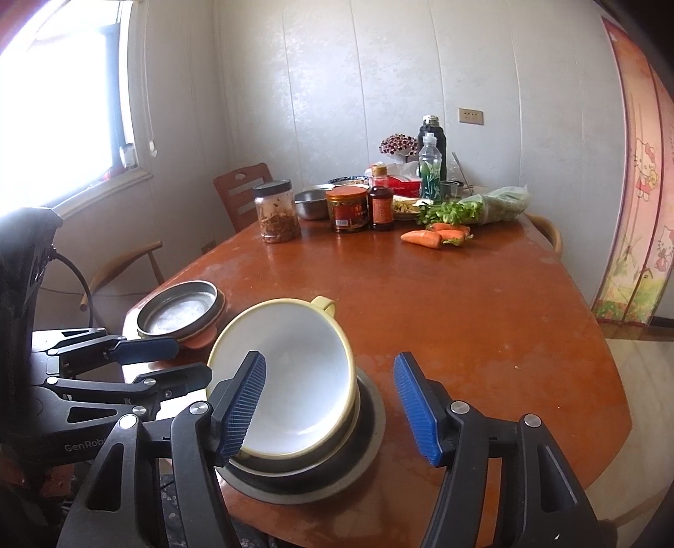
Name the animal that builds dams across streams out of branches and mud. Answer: The beaver builds dams out of branches and mud.
Any idea how far the shallow metal dish near (375, 422) is from the metal plate near (179, 310) (mm)? Answer: About 329 millimetres.
Tell me if the spot at (418, 293) is nearer to the camera than 210 millimetres. True or false? Answer: False.
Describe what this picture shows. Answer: Black robot grippers with blue pads reach over a reddish-brown dining table with stacked dishes in front and food, jars and bottles at the far end, in a bright room with pale walls.
Check which of the spot at (253, 322) and the metal plate near (179, 310) is farther from the camera. Answer: The metal plate near (179, 310).
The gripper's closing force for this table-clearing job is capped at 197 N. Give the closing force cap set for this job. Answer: 197 N
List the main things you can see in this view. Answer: A wooden table holds carrots, leafy greens, jars, bottles, metal dishes and a white bowl with a yellow rim, with chairs, a window and black gripper arms around it.
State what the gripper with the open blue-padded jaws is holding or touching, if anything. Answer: The open jaws in front don't appear to be holding anything.
